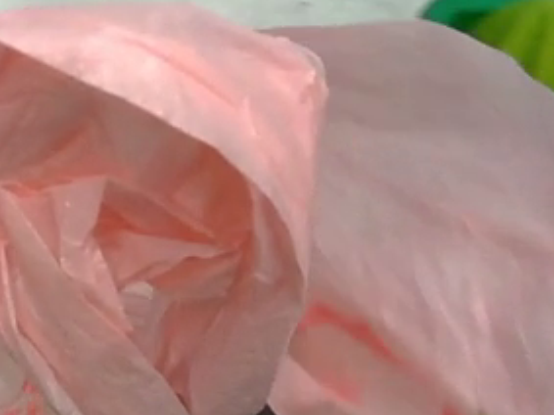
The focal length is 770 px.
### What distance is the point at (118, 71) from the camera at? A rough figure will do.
Around 106 millimeters

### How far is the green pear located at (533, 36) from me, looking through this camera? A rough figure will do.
Around 342 millimeters

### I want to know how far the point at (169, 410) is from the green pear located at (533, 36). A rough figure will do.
Around 291 millimeters

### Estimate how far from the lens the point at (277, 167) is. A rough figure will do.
Around 110 millimeters

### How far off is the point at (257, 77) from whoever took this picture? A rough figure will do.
Around 120 millimeters

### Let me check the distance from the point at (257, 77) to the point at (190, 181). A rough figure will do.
Around 22 millimeters

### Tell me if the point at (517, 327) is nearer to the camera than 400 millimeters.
Yes

